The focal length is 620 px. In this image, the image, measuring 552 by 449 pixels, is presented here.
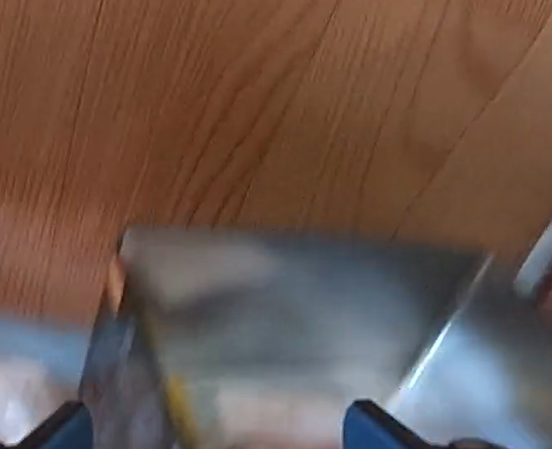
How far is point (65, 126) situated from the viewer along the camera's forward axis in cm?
26.0

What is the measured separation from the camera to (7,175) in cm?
27.0

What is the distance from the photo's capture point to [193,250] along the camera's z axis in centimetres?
22.6

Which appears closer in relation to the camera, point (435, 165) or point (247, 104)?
point (247, 104)

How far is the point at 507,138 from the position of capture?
0.294m

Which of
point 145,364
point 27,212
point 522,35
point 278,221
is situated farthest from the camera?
point 278,221

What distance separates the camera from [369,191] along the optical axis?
1.019ft

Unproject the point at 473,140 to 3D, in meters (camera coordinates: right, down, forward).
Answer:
(0.097, -0.042, 0.294)

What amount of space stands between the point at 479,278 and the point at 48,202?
0.705 ft

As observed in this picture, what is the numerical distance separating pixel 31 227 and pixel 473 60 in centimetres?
21.9

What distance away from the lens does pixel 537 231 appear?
34.9 centimetres

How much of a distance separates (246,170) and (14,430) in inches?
6.12

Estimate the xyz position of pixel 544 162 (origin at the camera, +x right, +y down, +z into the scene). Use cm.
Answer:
(14.2, -3.4, 30.8)

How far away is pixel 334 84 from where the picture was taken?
10.43 inches

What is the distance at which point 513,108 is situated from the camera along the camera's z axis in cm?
28.1

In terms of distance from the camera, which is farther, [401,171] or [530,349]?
[401,171]

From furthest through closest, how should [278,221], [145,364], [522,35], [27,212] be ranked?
[278,221] > [27,212] > [522,35] > [145,364]

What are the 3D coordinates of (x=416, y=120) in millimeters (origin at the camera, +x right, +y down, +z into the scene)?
(65, -48, 283)

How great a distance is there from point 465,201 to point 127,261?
193 mm

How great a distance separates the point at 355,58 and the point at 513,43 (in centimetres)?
7.3

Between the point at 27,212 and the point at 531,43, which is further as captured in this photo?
the point at 27,212

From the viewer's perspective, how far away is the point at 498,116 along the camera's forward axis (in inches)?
11.17

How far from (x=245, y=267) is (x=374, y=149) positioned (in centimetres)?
9.9
